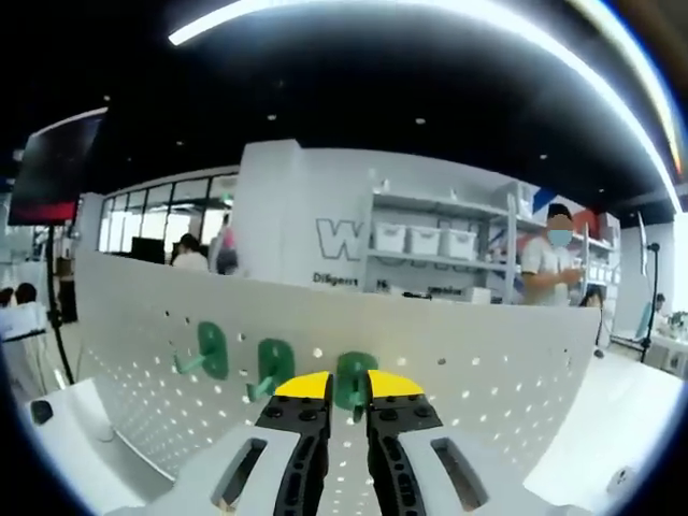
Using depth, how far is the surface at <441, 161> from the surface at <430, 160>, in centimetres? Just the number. 14.7
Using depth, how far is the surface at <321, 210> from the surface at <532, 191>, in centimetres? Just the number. 304.0
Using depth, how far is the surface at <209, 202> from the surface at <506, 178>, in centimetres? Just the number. 462.2
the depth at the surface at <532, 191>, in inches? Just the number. 93.4
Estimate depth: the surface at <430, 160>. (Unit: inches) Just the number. 100.0
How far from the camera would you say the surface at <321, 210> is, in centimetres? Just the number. 268.1
